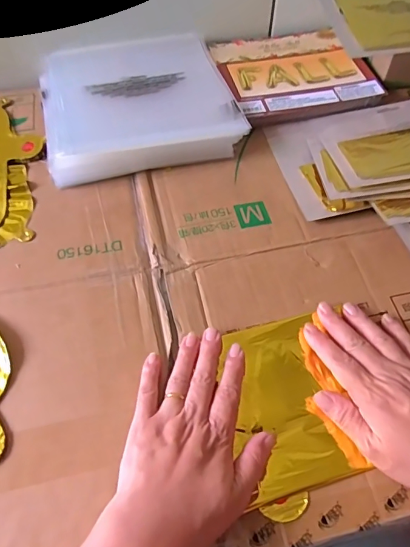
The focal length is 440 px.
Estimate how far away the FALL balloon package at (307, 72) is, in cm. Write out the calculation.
Edges: (208, 46), (386, 92)
Physical span ≈ 24.2 cm
Apparent span = √((386 - 208)² + (92 - 46)²) = 184 px
Distance from the camera = focal length · physical span / apparent span = 440 · 24.2 / 184 = 57.9 cm
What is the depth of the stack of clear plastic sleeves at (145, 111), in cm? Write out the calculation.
Edges: (47, 161), (249, 123)
Physical span ≈ 25.4 cm
Apparent span = √((249 - 47)² + (161 - 123)²) = 206 px
Distance from the camera = focal length · physical span / apparent span = 440 · 25.4 / 206 = 54.3 cm
